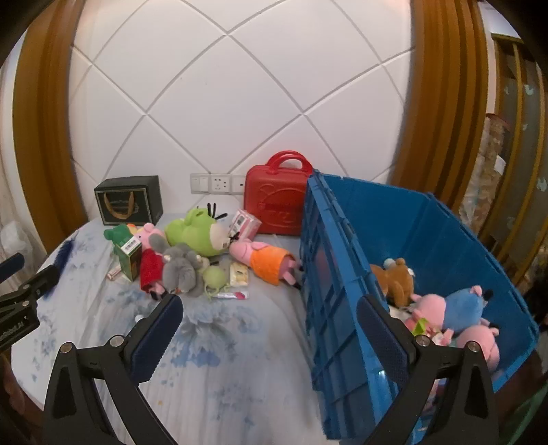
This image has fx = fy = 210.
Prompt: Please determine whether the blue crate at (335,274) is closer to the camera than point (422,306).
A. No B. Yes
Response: B

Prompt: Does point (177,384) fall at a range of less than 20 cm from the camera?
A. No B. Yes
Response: A

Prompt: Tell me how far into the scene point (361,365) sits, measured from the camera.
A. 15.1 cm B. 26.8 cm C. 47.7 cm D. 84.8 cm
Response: A

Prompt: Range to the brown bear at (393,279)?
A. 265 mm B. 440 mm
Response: B

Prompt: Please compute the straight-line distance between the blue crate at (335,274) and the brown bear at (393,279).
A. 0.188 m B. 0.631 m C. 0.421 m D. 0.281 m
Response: D

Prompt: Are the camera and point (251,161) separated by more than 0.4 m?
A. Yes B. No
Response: A

